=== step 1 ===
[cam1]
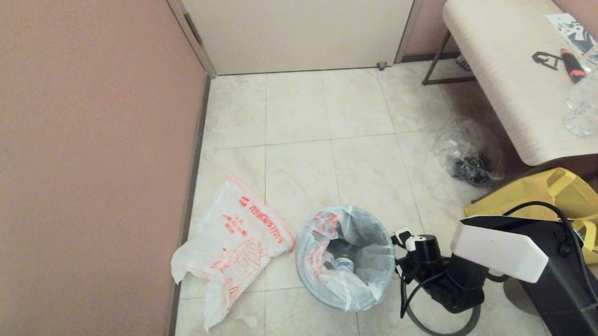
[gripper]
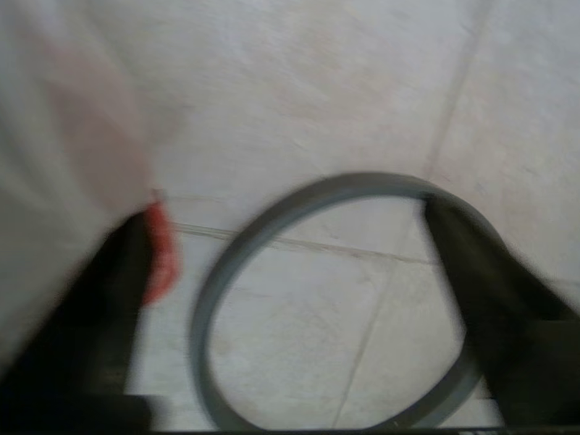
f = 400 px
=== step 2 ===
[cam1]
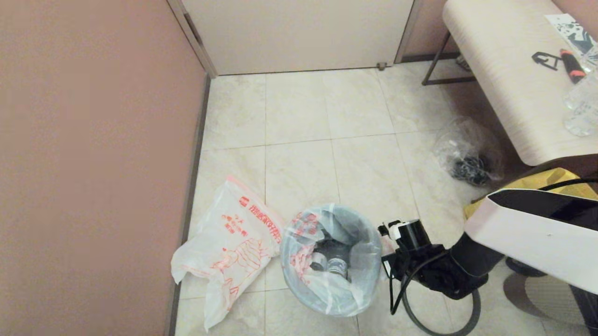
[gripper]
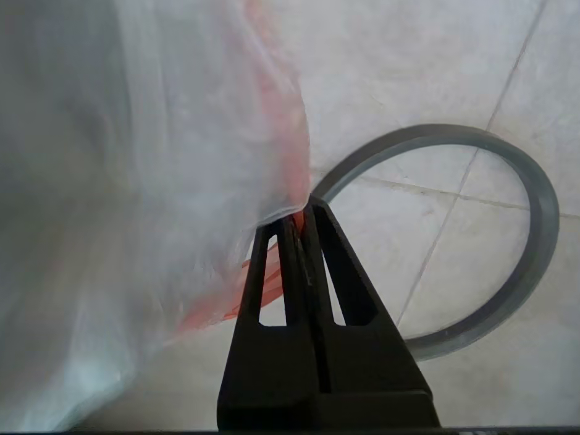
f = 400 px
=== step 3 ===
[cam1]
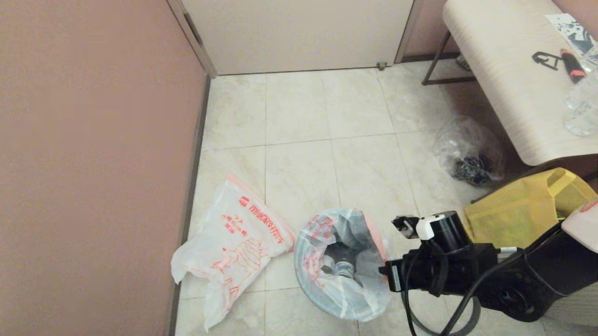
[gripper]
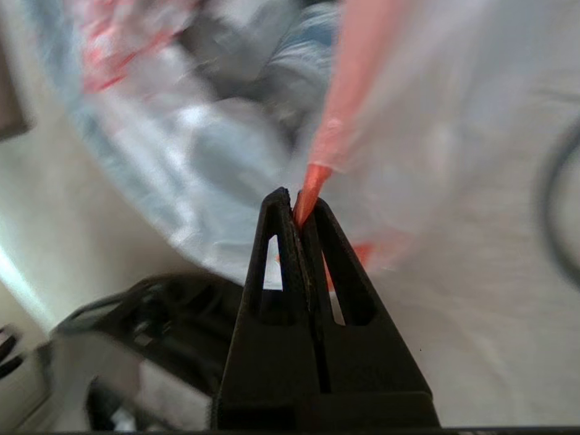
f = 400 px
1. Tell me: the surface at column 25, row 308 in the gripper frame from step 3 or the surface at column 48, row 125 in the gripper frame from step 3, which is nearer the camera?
The surface at column 48, row 125 in the gripper frame from step 3
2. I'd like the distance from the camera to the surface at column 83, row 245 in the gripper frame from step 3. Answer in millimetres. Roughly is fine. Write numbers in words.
Eight hundred eight millimetres
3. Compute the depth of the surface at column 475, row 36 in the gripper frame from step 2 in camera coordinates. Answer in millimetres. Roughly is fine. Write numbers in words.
Three hundred seven millimetres
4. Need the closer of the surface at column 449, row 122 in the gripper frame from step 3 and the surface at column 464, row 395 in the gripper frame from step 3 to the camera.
The surface at column 449, row 122 in the gripper frame from step 3
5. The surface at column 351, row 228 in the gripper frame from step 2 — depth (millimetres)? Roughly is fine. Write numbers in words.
Three hundred seventy-eight millimetres
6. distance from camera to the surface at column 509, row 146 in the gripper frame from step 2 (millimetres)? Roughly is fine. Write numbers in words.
Three hundred fifty-two millimetres
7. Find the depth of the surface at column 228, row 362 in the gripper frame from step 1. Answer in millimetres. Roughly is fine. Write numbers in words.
Two hundred ninety-six millimetres
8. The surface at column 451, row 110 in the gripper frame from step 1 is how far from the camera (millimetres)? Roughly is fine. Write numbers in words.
Two hundred sixty-three millimetres
